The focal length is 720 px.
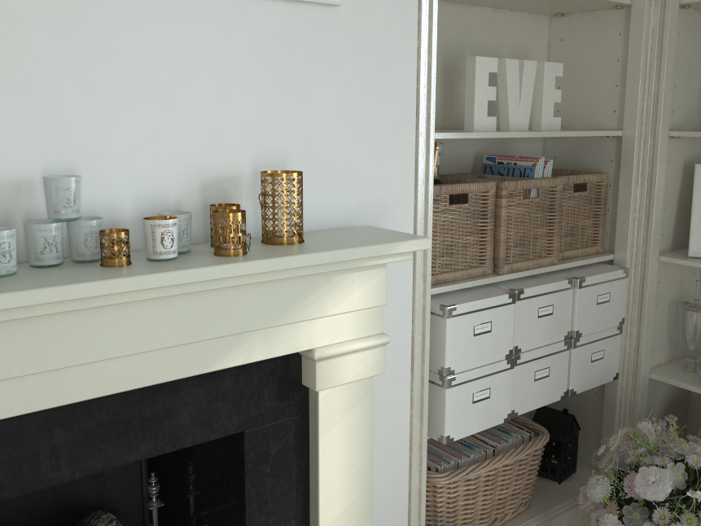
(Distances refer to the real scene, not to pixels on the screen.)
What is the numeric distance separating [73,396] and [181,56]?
637 millimetres

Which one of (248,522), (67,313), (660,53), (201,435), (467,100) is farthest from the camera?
(660,53)

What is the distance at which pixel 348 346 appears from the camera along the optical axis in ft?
4.86

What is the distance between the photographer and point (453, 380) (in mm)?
1896

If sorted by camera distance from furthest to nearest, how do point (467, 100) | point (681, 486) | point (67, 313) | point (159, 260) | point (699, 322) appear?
point (699, 322) > point (467, 100) > point (681, 486) > point (159, 260) > point (67, 313)

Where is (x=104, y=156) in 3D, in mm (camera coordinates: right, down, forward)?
(-439, -190, 1296)

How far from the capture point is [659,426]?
197cm

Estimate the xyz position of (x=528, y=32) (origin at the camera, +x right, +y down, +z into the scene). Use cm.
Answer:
(61, -79, 245)

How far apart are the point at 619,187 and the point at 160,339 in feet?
5.51

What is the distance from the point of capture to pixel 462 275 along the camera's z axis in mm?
2005

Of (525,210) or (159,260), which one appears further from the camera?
(525,210)

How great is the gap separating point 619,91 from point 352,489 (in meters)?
1.55

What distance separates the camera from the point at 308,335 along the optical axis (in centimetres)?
143

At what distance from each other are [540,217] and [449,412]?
68cm

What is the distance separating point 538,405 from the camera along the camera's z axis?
2.16m

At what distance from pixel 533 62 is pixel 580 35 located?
403mm

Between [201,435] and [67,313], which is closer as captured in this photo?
[67,313]

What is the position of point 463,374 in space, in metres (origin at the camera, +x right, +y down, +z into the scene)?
(0.30, 0.29, 1.92)

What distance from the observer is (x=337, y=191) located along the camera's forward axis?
5.30ft

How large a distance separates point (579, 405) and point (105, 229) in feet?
6.23

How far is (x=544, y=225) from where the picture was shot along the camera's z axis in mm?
2177

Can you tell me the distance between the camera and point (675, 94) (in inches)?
91.1

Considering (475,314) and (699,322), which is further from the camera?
(699,322)
